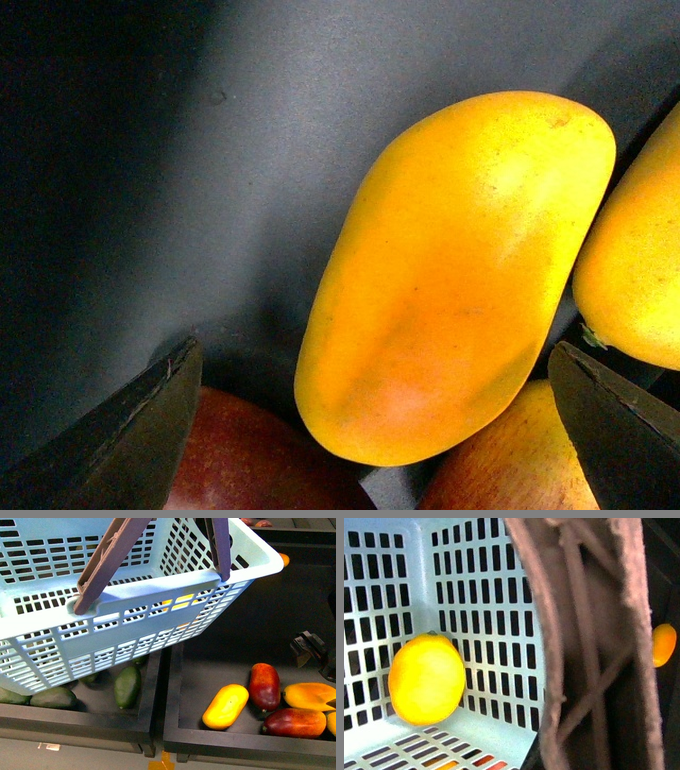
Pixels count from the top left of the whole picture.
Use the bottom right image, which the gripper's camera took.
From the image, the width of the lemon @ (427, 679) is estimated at 63 millimetres.
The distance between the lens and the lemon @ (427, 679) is 296 millimetres.
